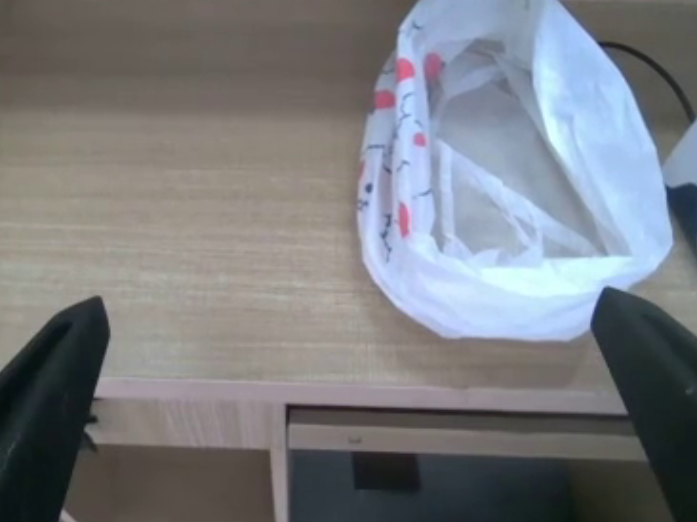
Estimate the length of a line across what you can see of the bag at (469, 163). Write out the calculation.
Actual size: about 20.4 cm
Edges: (362, 163), (657, 163)
Size in the image = 657 - 362 = 295 px
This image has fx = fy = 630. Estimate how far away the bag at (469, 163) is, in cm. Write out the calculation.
Distance = focal length * actual size / size in the image = 630 * 20.4 / 295 = 43.6 cm
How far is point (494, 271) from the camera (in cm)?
35.4
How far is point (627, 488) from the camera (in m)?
0.900
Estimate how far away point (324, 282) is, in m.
0.445
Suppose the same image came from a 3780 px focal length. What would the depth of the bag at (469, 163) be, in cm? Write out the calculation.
Distance = focal length * actual size / size in the image = 3780 * 20.4 / 295 = 261.4 cm
